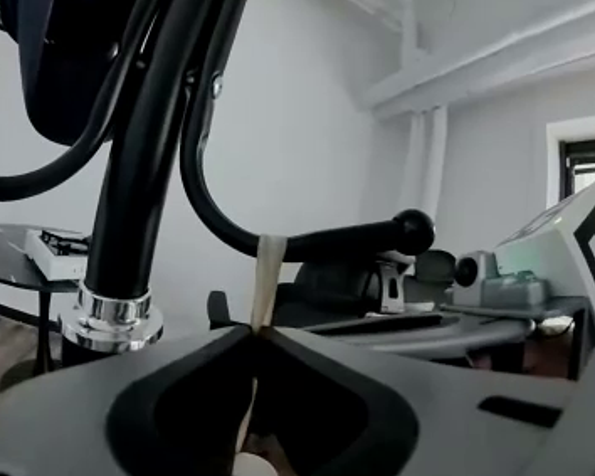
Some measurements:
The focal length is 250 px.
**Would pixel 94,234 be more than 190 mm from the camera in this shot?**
No

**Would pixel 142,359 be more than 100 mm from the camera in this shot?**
No

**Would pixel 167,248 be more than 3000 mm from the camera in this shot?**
No

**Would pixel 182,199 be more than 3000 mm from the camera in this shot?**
No

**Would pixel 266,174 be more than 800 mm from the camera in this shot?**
Yes

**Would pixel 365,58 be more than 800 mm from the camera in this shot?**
Yes

